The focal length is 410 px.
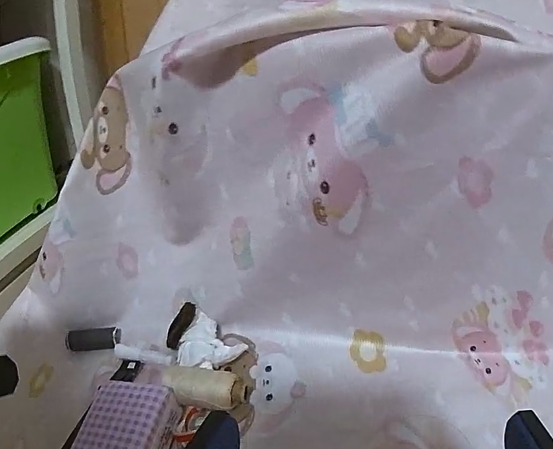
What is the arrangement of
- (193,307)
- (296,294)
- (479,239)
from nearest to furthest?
(479,239) < (296,294) < (193,307)

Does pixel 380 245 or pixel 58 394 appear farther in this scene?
pixel 58 394

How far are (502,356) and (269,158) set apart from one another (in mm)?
192

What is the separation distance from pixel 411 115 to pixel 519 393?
6.80 inches

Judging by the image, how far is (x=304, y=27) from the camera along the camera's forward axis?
197 mm

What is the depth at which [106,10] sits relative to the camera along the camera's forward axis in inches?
25.79

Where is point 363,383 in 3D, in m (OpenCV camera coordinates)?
(0.051, 0.096, 0.227)

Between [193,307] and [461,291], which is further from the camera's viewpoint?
[193,307]

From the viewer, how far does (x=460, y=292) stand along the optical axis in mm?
216

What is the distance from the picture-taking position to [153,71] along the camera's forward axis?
23.3 cm

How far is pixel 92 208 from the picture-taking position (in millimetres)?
293

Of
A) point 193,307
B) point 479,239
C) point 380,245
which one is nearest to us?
point 479,239

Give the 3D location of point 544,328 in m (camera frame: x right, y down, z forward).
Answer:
(0.166, 0.061, 0.207)

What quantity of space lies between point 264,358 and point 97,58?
0.653m

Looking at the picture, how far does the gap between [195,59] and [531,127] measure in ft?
0.605

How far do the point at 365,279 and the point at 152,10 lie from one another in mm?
673

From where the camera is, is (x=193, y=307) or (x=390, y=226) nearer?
(x=390, y=226)

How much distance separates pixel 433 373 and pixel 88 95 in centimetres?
62.0

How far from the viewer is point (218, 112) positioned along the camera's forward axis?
0.803ft

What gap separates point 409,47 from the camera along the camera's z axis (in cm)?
17.5

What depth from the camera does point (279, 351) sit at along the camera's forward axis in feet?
0.869

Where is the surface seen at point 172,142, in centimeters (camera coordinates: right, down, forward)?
(-6.8, -5.4, 25.4)

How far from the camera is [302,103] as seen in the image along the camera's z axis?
0.214 meters
